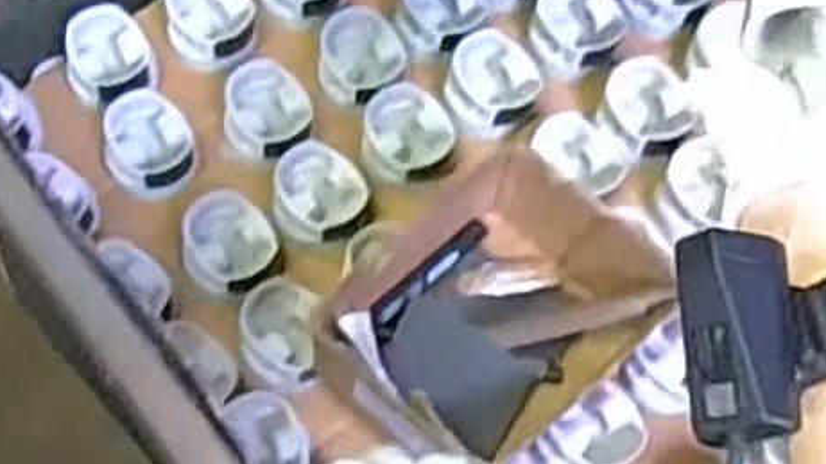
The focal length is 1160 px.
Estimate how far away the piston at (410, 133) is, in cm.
95.2
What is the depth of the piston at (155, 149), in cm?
94.9
